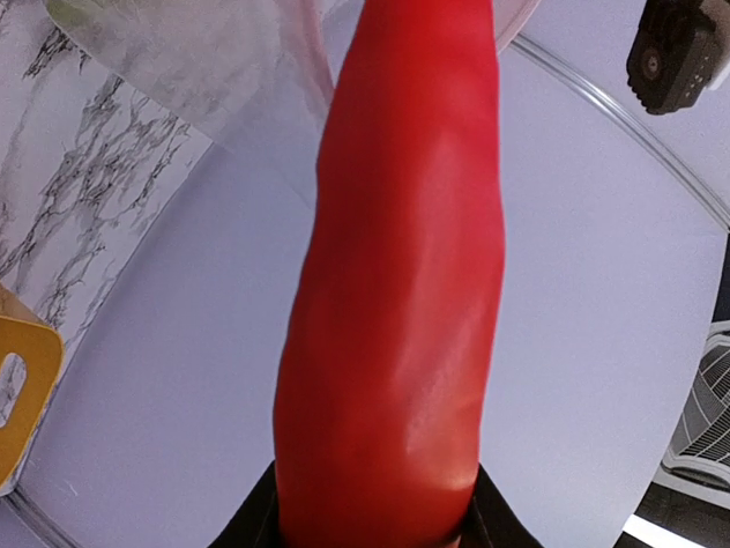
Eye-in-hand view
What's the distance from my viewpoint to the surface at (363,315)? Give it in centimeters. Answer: roughly 5.4 cm
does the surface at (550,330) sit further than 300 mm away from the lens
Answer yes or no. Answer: yes
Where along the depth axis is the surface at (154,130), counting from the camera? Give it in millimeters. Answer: roughly 387 mm
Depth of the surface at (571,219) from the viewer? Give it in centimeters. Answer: roughly 59.9 cm
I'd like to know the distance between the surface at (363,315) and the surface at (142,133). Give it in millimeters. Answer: roughly 432 mm
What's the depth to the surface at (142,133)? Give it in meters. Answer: roughly 0.373 m
